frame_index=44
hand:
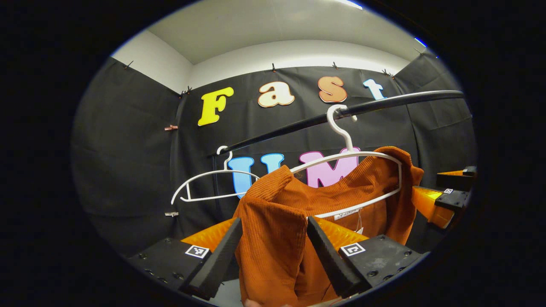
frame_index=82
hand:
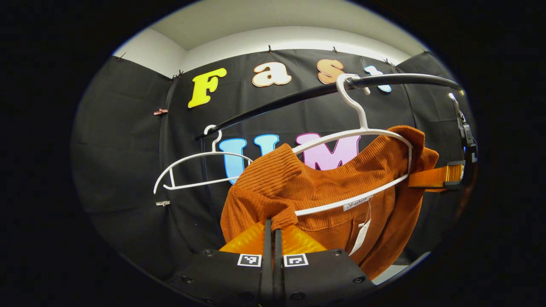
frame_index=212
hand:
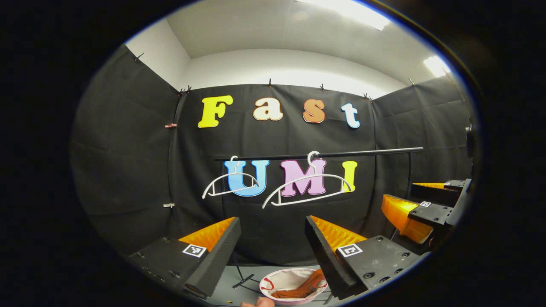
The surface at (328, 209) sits 98.4 centimeters from the camera.
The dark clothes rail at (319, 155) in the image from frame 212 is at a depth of 47.2 centimeters.
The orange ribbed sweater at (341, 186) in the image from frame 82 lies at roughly 17.1 centimeters from the camera.
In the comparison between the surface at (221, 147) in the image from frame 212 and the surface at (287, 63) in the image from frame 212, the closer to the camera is the surface at (221, 147) in the image from frame 212.
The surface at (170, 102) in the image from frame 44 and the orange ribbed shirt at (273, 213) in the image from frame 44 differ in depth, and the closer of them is the orange ribbed shirt at (273, 213) in the image from frame 44.
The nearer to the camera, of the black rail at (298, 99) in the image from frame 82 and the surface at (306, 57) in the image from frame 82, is the black rail at (298, 99) in the image from frame 82.
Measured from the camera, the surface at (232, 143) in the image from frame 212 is 99.8 centimeters away.
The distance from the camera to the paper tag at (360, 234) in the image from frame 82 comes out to 15.8 centimeters.
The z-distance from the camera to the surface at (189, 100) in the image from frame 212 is 99.3 centimeters.
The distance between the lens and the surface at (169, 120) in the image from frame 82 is 76.8 centimeters.
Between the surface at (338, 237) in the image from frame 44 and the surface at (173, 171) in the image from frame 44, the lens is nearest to the surface at (338, 237) in the image from frame 44.
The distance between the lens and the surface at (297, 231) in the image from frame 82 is 10.5 centimeters.
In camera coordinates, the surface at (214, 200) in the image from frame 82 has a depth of 72.5 centimeters.
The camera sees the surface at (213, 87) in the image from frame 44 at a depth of 93.5 centimeters.
